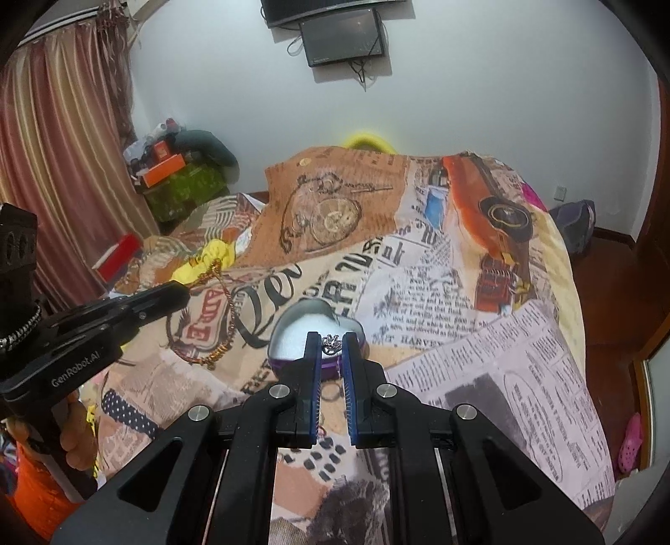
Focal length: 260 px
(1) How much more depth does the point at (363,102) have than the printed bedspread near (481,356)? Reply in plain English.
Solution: 90.8 cm more distance.
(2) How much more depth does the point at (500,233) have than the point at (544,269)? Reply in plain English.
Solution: 8.9 cm more distance.
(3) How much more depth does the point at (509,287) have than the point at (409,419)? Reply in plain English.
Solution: 22.4 cm more distance.
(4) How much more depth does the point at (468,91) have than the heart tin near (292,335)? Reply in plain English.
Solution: 61.5 cm more distance.
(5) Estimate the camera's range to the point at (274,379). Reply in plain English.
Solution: It's roughly 25.8 cm from the lens.
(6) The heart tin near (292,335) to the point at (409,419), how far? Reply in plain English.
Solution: Looks like 22.7 cm.
